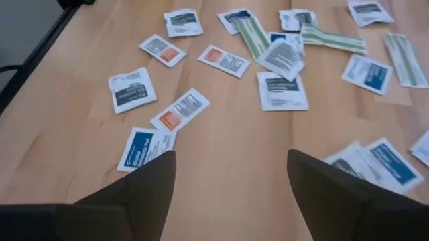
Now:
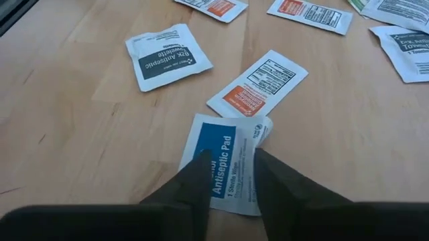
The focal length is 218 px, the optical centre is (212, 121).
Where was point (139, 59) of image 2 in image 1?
[115, 93]
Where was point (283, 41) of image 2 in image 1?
[201, 82]
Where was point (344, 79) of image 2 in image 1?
[229, 108]
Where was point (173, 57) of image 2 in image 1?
[135, 92]
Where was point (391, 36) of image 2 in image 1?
[266, 80]
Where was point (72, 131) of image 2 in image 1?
[78, 135]
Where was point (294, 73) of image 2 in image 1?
[201, 104]
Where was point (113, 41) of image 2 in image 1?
[101, 78]
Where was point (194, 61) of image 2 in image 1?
[146, 95]
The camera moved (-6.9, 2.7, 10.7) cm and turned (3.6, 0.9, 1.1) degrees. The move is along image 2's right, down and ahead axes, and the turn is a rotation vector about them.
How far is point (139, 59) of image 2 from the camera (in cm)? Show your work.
In image 1: (115, 93)
Lens distortion: small
With the camera's turn undone = (115, 93) rotated by (-3.6, -0.9, -1.1) degrees = (111, 109)
Parallax in y = 109 - 59 = 50 px
Pixels from centre = 109 - 121 = -12 px
Depth = (focal length × move down - pixels from centre × move ahead) / parallax = (218 × 2.7 - (-12) × 10.7) / 50 = (588.6 - (-128.4)) / 50 = 717 / 50 = 14.3 cm
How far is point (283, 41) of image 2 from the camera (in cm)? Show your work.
In image 1: (201, 82)
Lens distortion: small
With the camera's turn undone = (201, 82) rotated by (-3.6, -0.9, -1.1) degrees = (197, 96)
Parallax in x = 197 - 283 = -86 px
Pixels from centre = 197 - 212 = -15 px
Depth = (focal length × move right - pixels from centre × move ahead) / parallax = (218 × (-6.9) - (-15) × 10.7) / (-86) = (-1504.2 - (-160.5)) / (-86) = -1343.7 / (-86) = 15.6 cm
